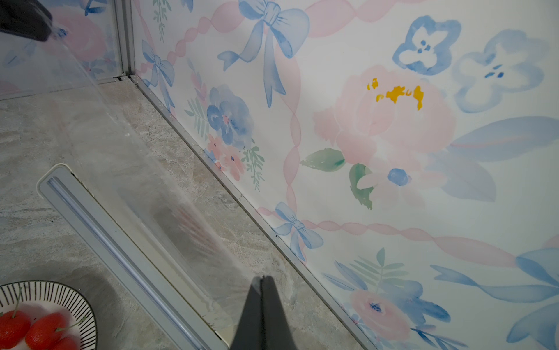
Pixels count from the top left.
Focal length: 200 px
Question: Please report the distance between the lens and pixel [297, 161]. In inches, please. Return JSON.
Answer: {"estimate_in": 16.8}

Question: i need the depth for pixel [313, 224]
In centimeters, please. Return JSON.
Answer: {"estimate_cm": 47.8}

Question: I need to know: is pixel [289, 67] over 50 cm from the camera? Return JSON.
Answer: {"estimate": false}

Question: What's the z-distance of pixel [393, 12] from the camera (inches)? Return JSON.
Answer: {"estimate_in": 9.7}

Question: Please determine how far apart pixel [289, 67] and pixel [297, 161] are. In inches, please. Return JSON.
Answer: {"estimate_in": 6.8}

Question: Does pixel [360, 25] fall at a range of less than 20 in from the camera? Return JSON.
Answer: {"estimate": true}

